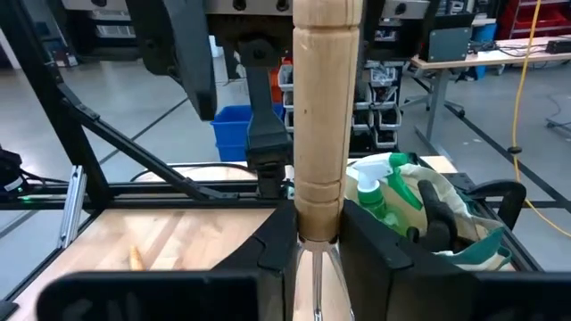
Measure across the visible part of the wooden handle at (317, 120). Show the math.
Actual span ~ 1.6 cm
Endpoints: (294, 120), (350, 120)
Span in pixels = 350 - 294 = 56 px
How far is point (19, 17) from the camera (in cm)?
43.2
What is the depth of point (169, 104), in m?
4.003
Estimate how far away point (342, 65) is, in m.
0.075
